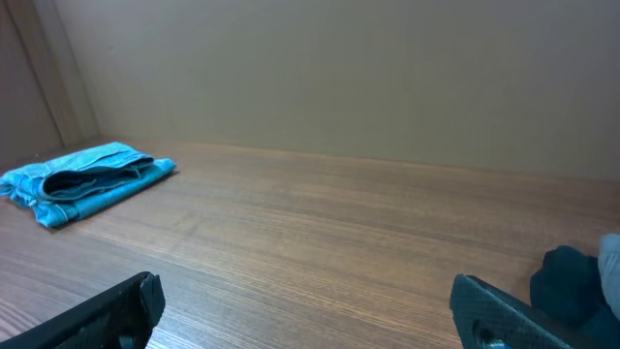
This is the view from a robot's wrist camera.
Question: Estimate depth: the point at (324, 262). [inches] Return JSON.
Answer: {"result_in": 14.8}

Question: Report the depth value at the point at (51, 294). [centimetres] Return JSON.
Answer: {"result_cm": 35.6}

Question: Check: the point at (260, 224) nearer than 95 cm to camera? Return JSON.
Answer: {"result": true}

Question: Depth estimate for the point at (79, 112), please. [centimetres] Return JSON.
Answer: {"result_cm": 89.9}

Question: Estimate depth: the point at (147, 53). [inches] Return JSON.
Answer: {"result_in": 29.4}

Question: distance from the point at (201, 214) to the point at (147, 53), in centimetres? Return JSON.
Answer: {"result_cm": 48.5}

